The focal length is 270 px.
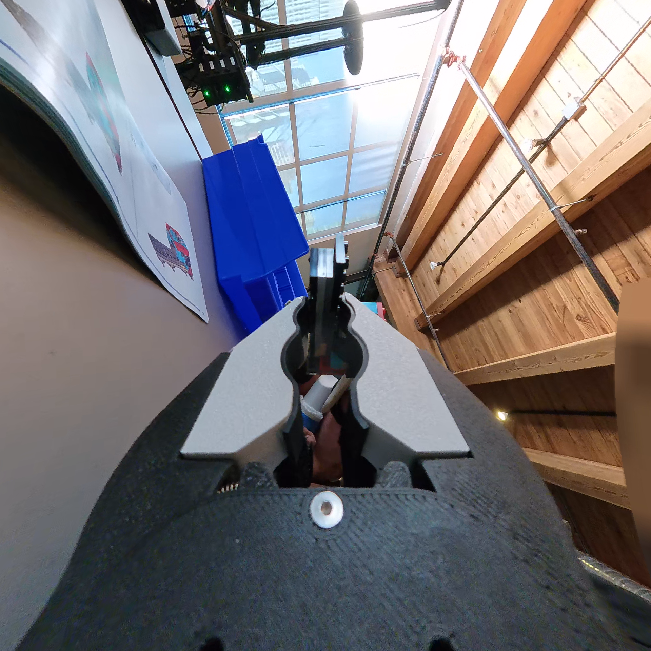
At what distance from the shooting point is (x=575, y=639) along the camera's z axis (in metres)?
0.037

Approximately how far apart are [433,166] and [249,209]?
164.96 inches

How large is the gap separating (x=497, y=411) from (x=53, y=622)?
5085 millimetres

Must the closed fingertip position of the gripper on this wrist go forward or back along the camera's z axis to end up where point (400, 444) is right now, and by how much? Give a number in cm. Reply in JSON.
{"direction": "back", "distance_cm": 8.7}

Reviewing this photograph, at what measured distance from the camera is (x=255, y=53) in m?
1.504

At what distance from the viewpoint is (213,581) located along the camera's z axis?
4.2cm

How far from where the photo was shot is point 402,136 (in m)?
3.358

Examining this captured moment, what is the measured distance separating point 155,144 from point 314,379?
255 millimetres

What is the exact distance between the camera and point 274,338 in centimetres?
10.1

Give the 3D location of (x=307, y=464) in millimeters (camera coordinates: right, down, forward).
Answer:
(-16, 125, 246)

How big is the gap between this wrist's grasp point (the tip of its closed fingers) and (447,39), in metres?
3.246

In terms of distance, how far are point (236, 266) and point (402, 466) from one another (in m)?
0.278

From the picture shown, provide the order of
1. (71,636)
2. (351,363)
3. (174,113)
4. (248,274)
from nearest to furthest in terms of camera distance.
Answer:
(71,636)
(351,363)
(248,274)
(174,113)

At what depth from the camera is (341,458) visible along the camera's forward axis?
0.261 meters

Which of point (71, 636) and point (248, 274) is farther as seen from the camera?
point (248, 274)

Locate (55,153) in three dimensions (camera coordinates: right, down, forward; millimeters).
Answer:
(-105, -67, 106)

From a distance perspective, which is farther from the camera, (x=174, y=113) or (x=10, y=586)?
(x=174, y=113)

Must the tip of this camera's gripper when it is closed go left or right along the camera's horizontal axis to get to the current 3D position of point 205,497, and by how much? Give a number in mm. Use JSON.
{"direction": "left", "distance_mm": 25}

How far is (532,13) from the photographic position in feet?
6.516

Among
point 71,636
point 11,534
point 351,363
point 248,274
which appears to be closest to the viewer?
point 71,636

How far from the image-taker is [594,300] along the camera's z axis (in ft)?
7.993

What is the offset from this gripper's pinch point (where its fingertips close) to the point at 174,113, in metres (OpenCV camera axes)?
(-0.185, -0.243, 0.181)

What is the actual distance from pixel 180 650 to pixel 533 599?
0.165 ft

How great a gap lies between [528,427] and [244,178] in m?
4.677

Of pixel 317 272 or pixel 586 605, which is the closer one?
pixel 586 605

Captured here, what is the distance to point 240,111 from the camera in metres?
2.545

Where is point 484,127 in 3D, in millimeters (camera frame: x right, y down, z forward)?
(1576, -1958, 2703)
